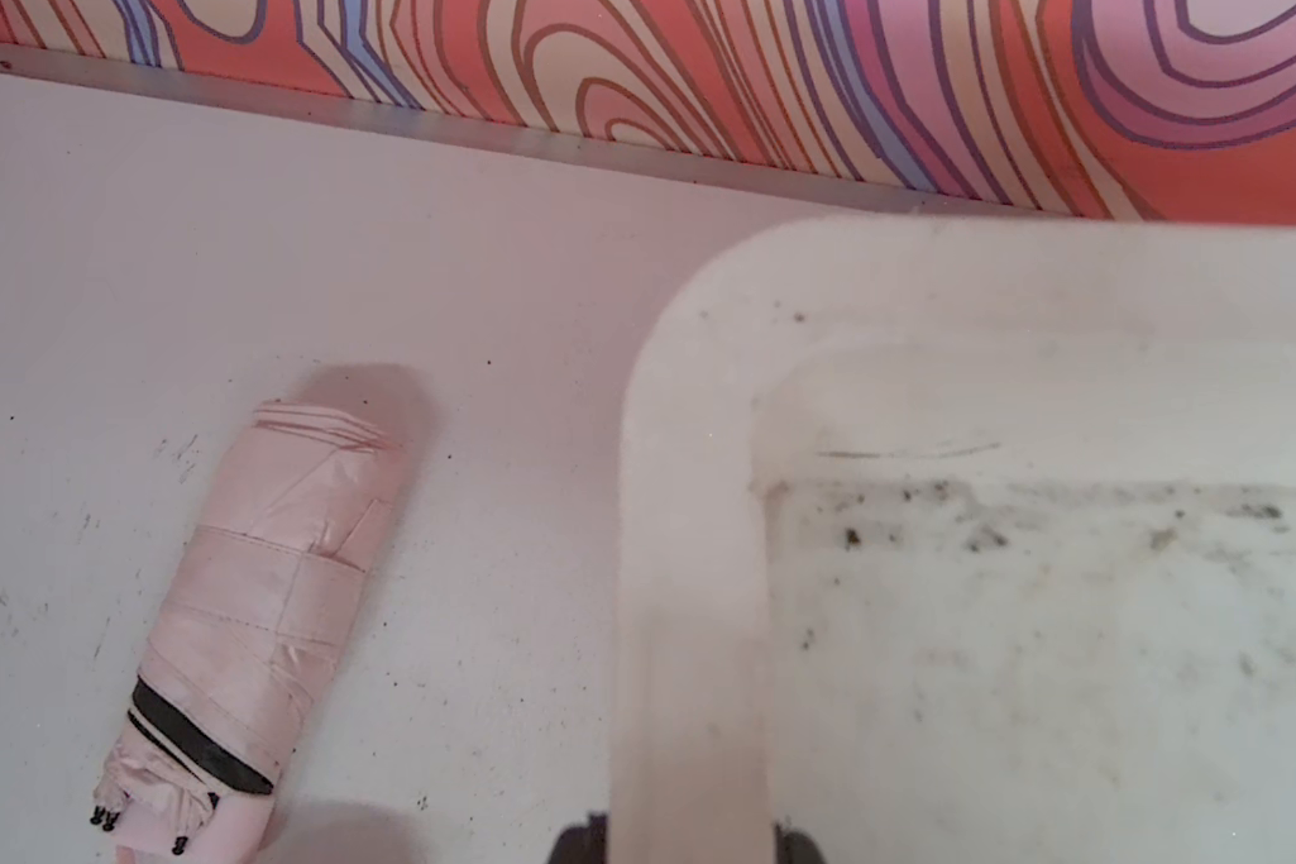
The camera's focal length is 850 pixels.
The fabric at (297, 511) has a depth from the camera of 13 in.
